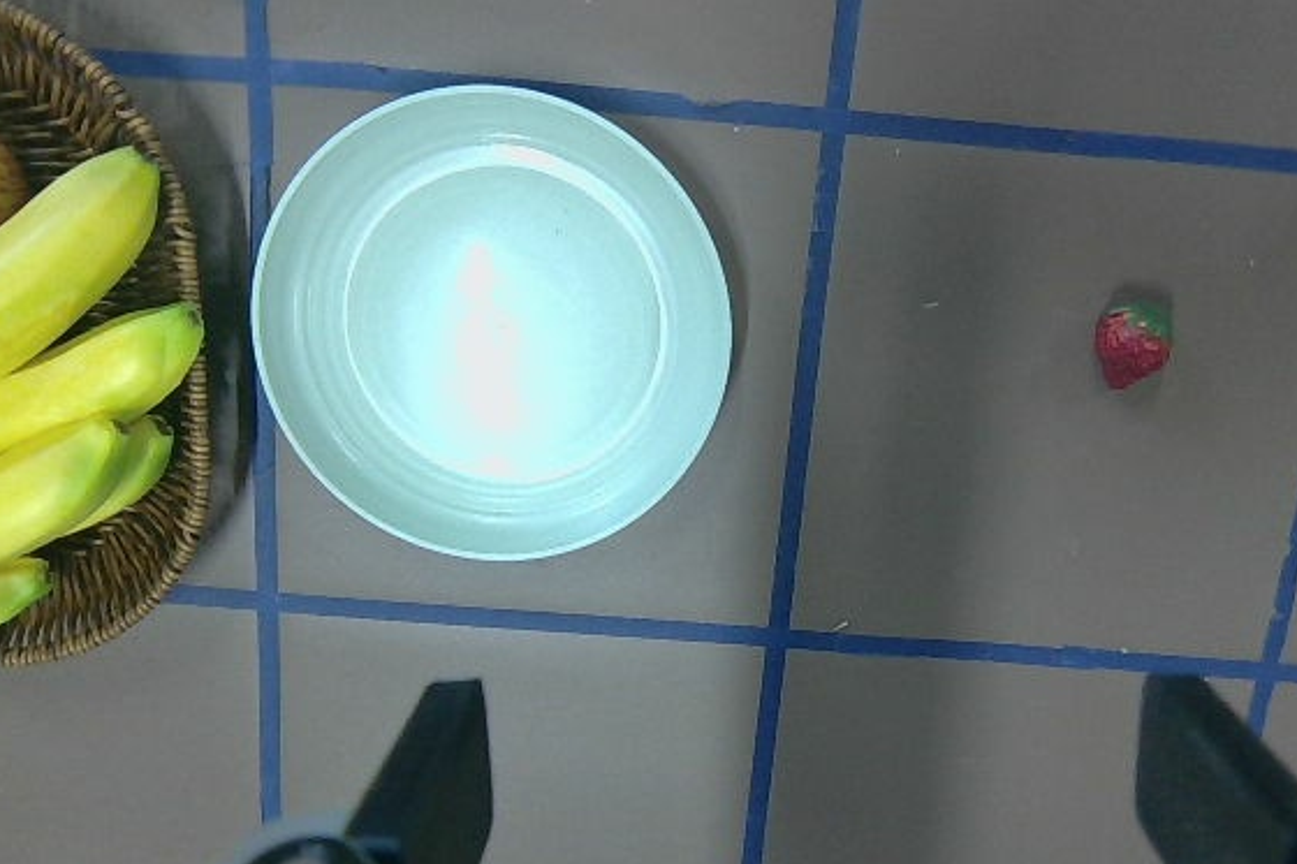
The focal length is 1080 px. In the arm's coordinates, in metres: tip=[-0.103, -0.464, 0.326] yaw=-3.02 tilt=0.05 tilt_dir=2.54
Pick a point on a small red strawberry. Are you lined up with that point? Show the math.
Small red strawberry: at (1136, 337)
Going straight down, the gripper lands at: (748, 348)
Error right in the image: about 0.162 m
Error up in the image: about 0.005 m
Image right, in the arm's axes = (cos(yaw), sin(yaw)) = (cos(-3.02), sin(-3.02)) = (-0.993, -0.121)
Image up, in the arm's axes = (-sin(yaw), cos(yaw)) = (0.121, -0.993)
Move = error right * image right + error up * image up = 0.162 * (-0.993, -0.121) + 0.005 * (0.121, -0.993) = (-0.160, -0.025) m
Goal = tip + move = (-0.103, -0.464) + (-0.160, -0.025) = (-0.263, -0.489) m
Length of the move = sqrt((-0.160)^2 + (-0.025)^2) = 0.162 m
Lined up (within 0.02 m)? 0.162 >= 0.02, so no
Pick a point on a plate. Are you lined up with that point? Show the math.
Plate: at (492, 302)
Going straight down, the gripper lands at: (748, 348)
Error right in the image: about -0.109 m
Error up in the image: about 0.024 m
Image right, in the arm's axes = (cos(yaw), sin(yaw)) = (cos(-3.02), sin(-3.02)) = (-0.993, -0.121)
Image up, in the arm's axes = (-sin(yaw), cos(yaw)) = (0.121, -0.993)
Move = error right * image right + error up * image up = -0.109 * (-0.993, -0.121) + 0.024 * (0.121, -0.993) = (0.111, -0.011) m
Goal = tip + move = (-0.103, -0.464) + (0.111, -0.011) = (0.008, -0.475) m
Length of the move = sqrt(0.111^2 + (-0.011)^2) = 0.112 m
Lined up (within 0.02 m)? 0.112 >= 0.02, so no
